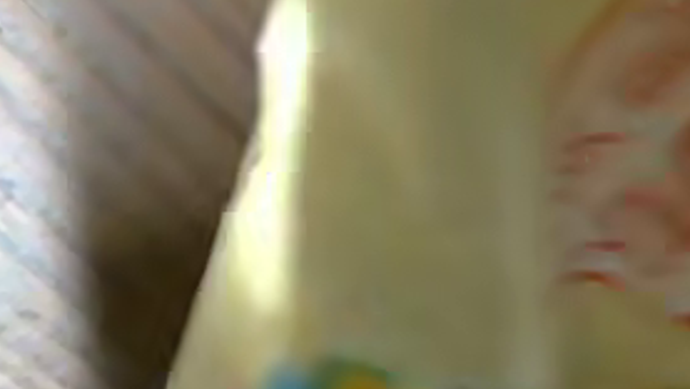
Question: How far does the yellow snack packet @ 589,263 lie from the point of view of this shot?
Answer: 9.5 centimetres

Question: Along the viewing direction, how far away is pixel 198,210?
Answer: 8.6 centimetres

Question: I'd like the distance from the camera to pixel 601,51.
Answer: 8.9 centimetres

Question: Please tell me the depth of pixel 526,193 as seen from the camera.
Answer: 9.0 centimetres

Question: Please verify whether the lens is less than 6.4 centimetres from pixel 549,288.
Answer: Nope

